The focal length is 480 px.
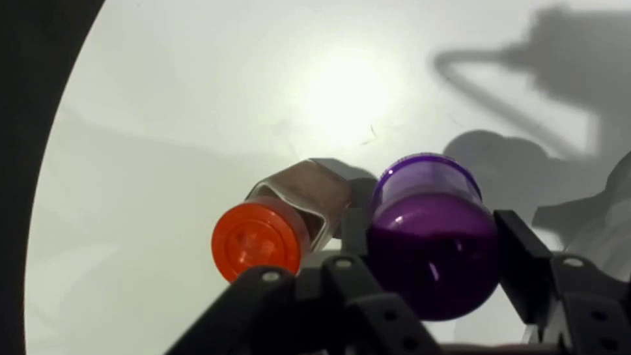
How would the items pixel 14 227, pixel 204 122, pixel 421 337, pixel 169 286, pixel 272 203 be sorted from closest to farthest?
pixel 421 337 < pixel 272 203 < pixel 204 122 < pixel 169 286 < pixel 14 227

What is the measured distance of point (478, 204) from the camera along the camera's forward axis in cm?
14.8

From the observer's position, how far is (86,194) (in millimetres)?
376

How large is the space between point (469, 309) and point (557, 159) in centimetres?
16.3

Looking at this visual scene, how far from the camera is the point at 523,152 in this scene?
0.277 metres

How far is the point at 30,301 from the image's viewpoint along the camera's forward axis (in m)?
0.414

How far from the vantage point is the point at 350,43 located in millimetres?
296

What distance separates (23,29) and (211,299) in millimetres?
243

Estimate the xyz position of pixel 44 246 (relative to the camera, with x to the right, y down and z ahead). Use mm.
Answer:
(-217, 55, 398)

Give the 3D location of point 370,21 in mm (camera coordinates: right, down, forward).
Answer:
(34, -95, 290)

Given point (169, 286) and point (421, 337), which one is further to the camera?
point (169, 286)

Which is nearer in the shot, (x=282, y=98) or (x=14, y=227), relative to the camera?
(x=282, y=98)

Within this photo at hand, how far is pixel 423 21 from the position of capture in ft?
0.920

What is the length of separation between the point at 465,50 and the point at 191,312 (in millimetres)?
270

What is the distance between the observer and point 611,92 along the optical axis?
0.845 ft

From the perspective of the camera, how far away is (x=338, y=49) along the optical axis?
299 millimetres

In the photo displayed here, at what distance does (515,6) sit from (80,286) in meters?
0.377

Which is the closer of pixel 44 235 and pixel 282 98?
pixel 282 98

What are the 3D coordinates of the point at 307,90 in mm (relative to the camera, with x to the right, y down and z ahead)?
(-5, -56, 310)

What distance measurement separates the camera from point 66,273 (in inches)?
15.63

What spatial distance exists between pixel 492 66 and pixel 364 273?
7.84 inches

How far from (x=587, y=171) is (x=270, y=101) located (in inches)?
7.86

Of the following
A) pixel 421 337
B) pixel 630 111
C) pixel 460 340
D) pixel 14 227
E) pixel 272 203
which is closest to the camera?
pixel 421 337
